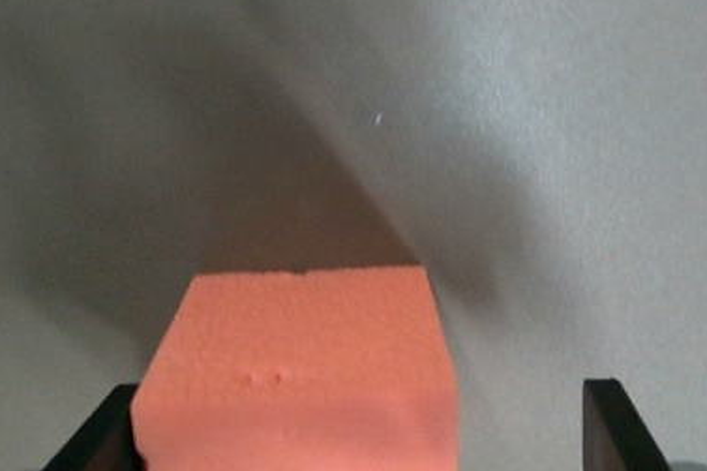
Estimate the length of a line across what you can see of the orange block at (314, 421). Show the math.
Real size ~ 5.6 cm
Edges: (134, 424), (458, 420)
Size in the image = sqrt((458 - 134)**2 + (424 - 420)**2) = 324 px
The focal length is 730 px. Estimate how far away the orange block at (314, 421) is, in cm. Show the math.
Distance = focal length * real size / size in the image = 730 * 5.6 / 324 = 12.6 cm
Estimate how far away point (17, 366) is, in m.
0.18
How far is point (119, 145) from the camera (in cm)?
17.5
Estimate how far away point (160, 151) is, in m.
0.18
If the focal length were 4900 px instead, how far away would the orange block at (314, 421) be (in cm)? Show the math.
Distance = focal length * real size / size in the image = 4900 * 5.6 / 324 = 84.7 cm
